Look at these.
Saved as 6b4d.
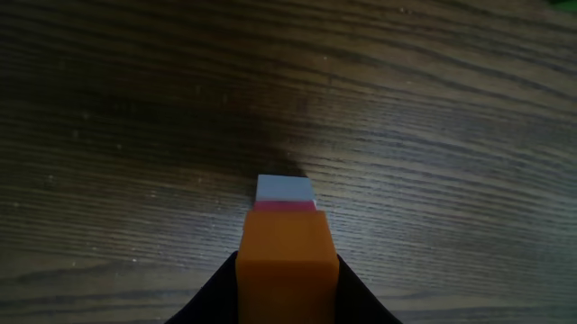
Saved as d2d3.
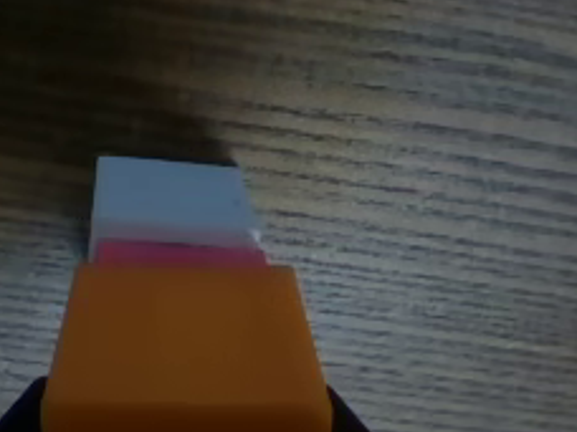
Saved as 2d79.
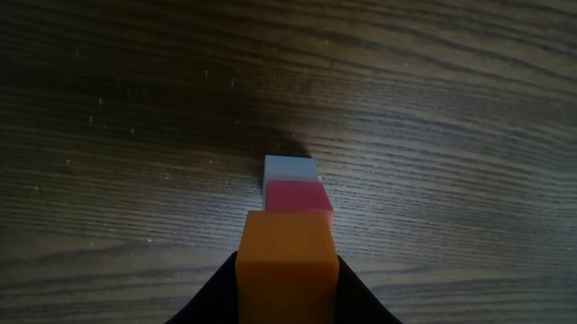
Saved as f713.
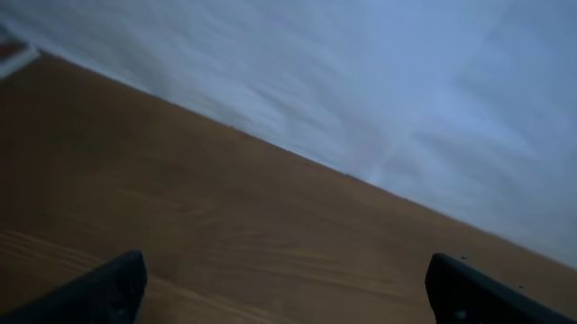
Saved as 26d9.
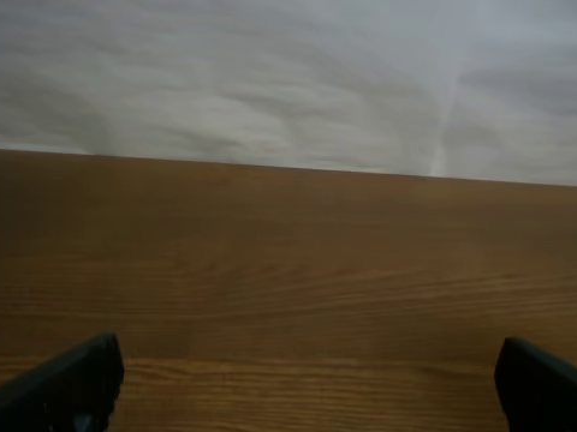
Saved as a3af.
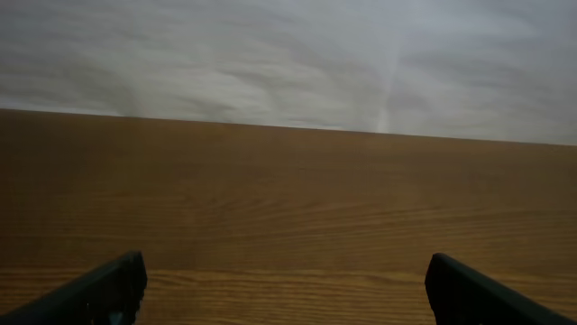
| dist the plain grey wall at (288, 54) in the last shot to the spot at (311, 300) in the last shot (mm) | 442 |
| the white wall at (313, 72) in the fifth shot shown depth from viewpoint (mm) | 563 |
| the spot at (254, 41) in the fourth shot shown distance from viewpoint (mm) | 555 |
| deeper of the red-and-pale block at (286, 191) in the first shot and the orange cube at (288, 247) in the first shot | red-and-pale block |
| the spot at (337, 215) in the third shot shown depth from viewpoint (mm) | 170 |
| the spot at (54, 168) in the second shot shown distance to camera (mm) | 142 |
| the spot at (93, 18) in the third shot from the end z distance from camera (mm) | 570 |
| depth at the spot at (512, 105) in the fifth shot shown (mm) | 585 |
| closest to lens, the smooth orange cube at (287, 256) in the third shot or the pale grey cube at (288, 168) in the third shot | smooth orange cube |
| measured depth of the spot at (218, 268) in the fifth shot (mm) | 404 |
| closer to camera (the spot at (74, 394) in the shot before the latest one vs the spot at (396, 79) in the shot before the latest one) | spot at (74, 394) in the shot before the latest one |
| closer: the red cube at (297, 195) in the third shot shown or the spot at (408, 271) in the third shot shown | red cube at (297, 195) in the third shot shown |
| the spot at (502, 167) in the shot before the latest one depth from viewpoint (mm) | 641 |
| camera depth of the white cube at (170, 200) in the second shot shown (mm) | 132 |
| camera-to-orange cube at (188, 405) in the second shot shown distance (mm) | 80 |
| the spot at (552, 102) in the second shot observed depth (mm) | 156 |
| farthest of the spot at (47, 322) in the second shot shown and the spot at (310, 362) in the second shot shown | spot at (47, 322) in the second shot shown |
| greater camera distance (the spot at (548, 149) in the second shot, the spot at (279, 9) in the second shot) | spot at (548, 149) in the second shot |
